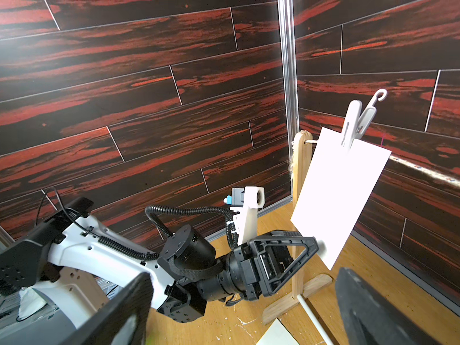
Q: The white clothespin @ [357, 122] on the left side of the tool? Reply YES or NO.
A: NO
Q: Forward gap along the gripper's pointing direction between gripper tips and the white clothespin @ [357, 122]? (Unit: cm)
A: About 15.5 cm along the axis.
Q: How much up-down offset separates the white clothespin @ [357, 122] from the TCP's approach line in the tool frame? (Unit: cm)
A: Just 3.6 cm up.
